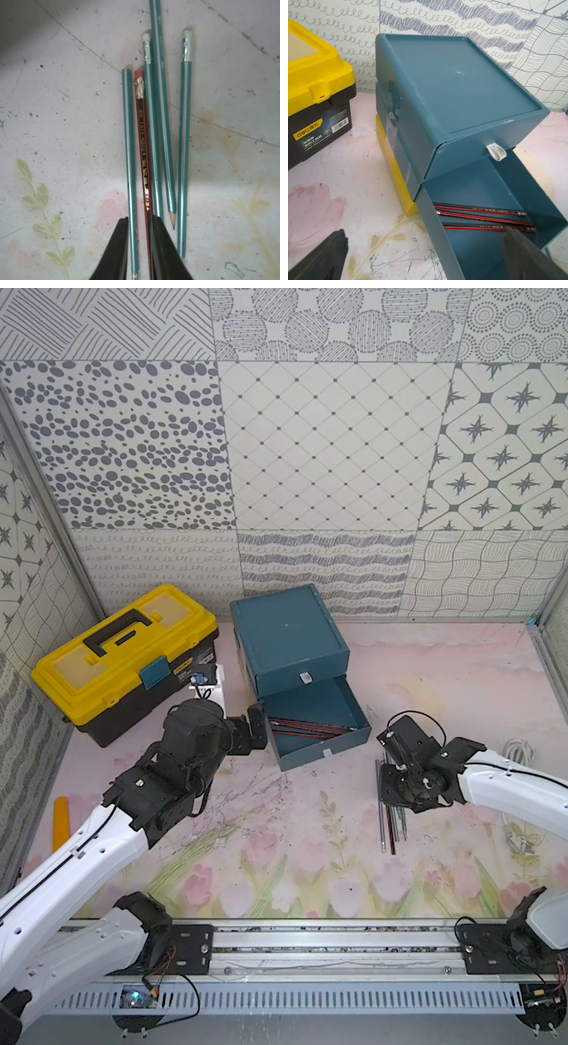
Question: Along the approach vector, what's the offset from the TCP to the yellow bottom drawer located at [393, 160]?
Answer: The forward distance from the fingertips along the tool axis to the yellow bottom drawer located at [393, 160] is 8.0 inches.

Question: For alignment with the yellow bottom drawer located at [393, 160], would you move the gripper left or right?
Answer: In this image, the yellow bottom drawer located at [393, 160] sits on the gripper's left.

